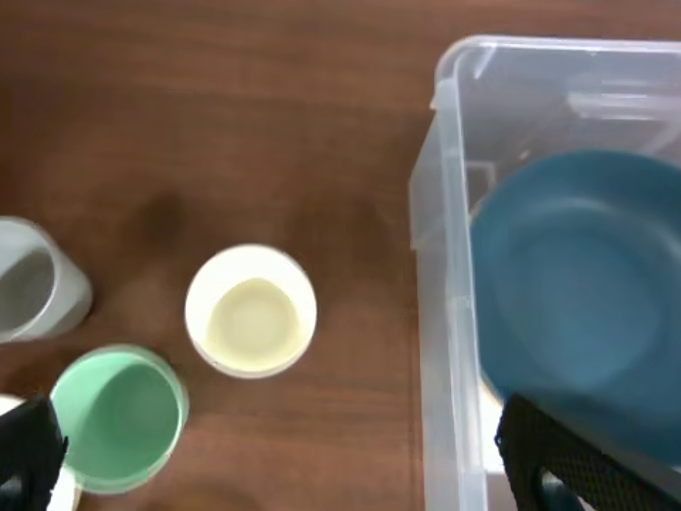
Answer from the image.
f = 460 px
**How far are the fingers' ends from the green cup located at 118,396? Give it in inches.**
around 10.9in

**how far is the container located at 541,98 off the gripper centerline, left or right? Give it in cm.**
right: 16.1cm

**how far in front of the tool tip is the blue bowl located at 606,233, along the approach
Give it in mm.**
around 244mm

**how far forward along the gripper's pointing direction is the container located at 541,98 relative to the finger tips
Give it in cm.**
around 23.3cm

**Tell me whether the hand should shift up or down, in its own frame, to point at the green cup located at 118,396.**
down

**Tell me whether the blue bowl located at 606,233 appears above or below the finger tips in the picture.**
above

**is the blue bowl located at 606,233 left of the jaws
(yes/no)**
no

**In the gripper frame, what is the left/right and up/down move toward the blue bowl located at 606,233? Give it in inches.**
right: 9.5in, down: 2.5in

